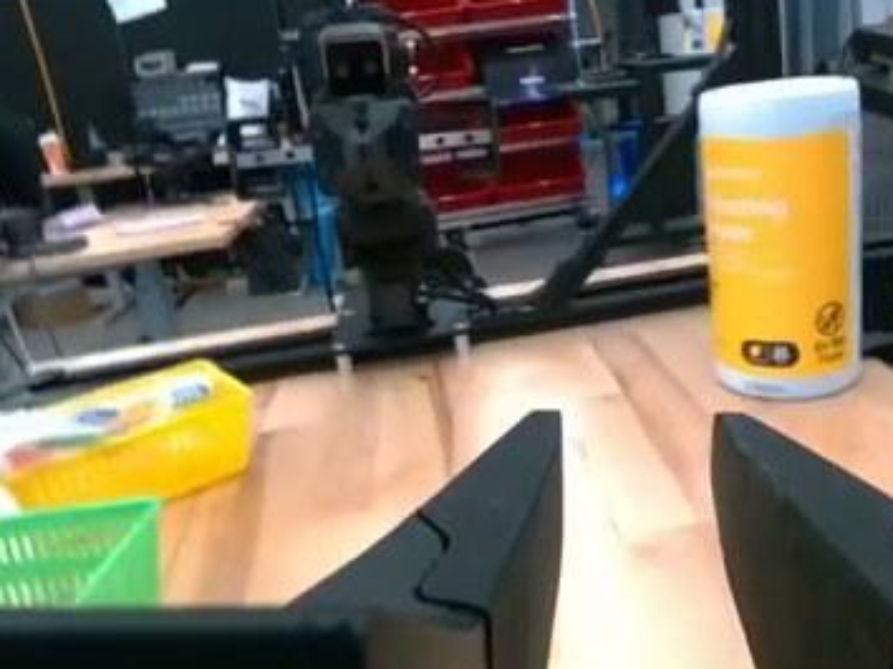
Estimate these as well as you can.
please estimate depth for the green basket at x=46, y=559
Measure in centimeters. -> 42.6 cm
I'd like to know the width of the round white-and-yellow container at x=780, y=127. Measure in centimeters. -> 9.9 cm
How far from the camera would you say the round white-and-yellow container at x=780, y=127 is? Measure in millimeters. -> 509 mm
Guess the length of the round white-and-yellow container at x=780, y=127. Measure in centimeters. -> 21.2 cm
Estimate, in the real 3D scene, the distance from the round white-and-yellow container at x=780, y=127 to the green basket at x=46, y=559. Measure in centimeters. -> 48.2 cm
